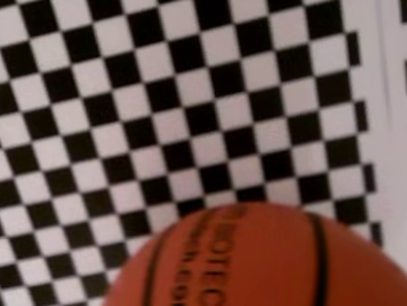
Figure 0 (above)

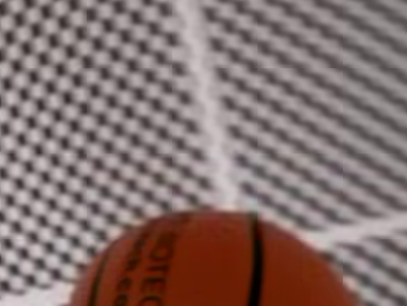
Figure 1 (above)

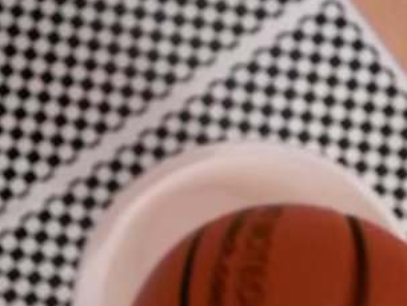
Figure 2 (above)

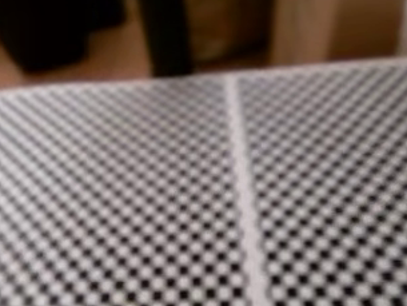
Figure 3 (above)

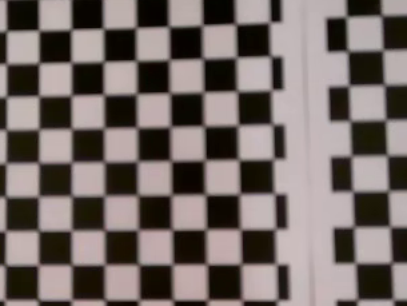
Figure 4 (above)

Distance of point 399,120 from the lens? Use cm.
About 9.1 centimetres.
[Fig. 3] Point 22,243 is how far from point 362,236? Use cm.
Close to 17.9 centimetres.
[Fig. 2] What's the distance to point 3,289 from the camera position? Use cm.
Maybe 20.8 centimetres.
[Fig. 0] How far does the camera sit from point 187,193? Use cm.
Point 187,193 sits about 10.6 centimetres away.
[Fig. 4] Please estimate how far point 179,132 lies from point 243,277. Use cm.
That's roughly 3.0 centimetres.
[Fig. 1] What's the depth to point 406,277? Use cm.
It's 22.8 centimetres away.
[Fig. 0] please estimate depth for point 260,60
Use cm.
Estimated at 9.6 centimetres.
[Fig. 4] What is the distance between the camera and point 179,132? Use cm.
The camera is 9.0 centimetres from point 179,132.
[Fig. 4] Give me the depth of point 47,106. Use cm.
Its depth is about 8.9 centimetres.
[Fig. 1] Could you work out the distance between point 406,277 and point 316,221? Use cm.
Straight line: 4.9 centimetres.
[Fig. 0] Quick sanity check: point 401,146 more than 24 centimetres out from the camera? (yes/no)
no
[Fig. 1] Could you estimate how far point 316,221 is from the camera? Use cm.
22.6 centimetres or so.
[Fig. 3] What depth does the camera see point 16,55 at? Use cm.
About 99.0 centimetres.
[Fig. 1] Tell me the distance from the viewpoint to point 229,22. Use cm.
Looks like 21.4 centimetres.
